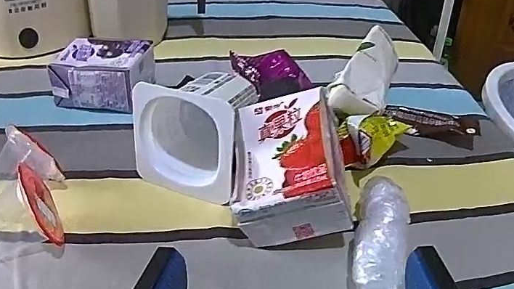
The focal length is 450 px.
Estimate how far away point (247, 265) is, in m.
0.214
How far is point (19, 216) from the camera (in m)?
0.218
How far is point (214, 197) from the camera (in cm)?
24.6
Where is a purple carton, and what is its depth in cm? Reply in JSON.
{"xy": [92, 73], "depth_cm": 29.2}
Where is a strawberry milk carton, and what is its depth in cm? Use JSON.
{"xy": [290, 194], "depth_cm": 19.9}
